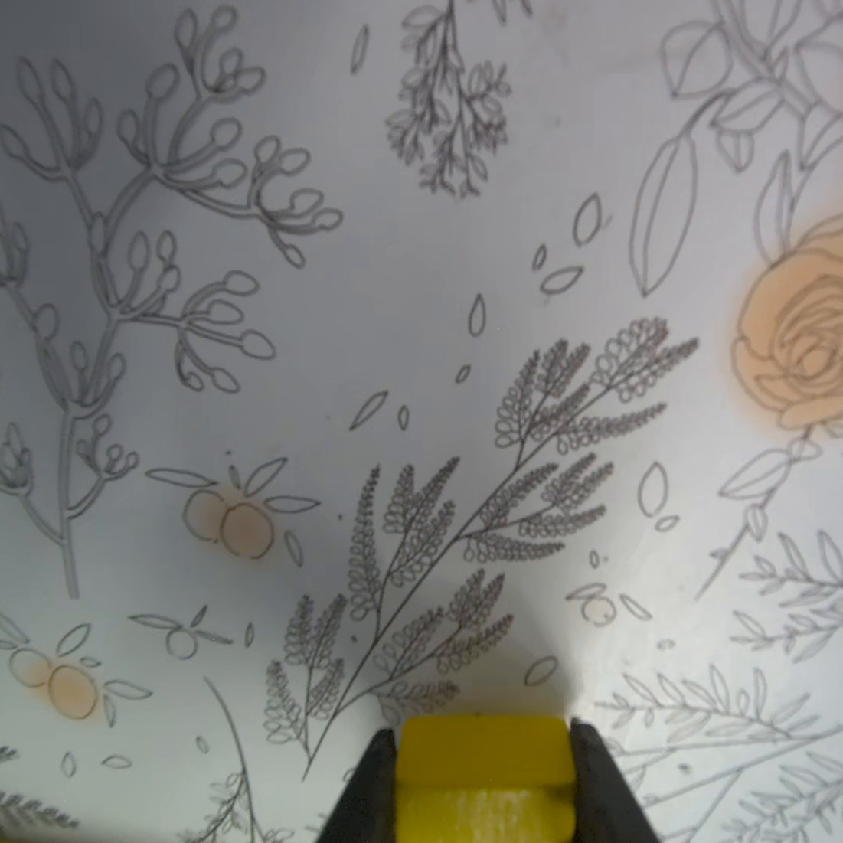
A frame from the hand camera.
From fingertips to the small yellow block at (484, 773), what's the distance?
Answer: About 1.2 centimeters.
